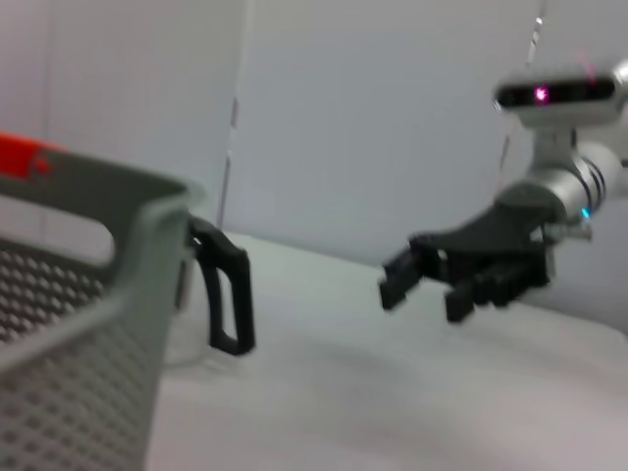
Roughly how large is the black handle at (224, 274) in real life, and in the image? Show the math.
True span ~ 10.9 cm
Edge pixels: (216, 227), (238, 355)
Apparent span = sqrt((238 - 216)**2 + (355 - 227)**2) = 130 px
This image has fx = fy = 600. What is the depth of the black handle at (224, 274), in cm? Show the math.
Distance from the camera = focal length * true span / apparent span = 600 * 10.9 / 130 = 50.3 cm
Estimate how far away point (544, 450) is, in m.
0.478
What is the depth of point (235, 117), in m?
0.881
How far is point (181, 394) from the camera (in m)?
0.472
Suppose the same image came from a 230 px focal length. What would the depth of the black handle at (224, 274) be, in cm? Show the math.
Distance from the camera = focal length * true span / apparent span = 230 * 10.9 / 130 = 19.3 cm
